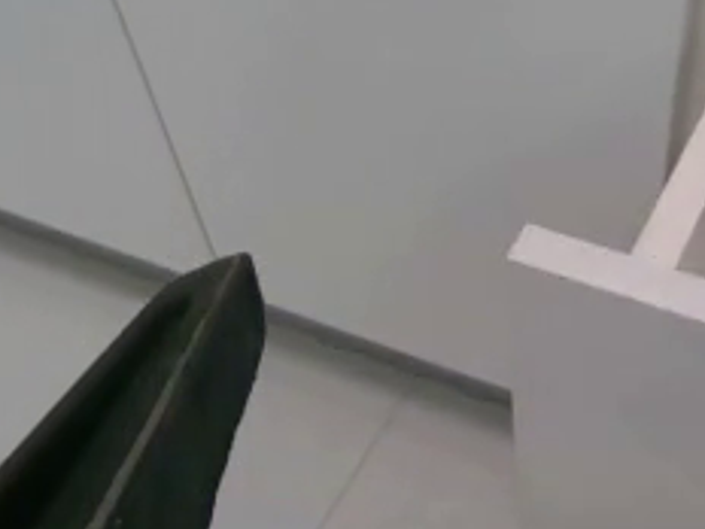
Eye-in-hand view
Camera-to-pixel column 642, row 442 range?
About 343 millimeters
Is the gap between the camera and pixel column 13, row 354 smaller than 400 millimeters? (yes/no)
No
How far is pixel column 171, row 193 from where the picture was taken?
About 774 millimeters
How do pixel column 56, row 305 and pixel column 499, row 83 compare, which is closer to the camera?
Pixel column 499, row 83
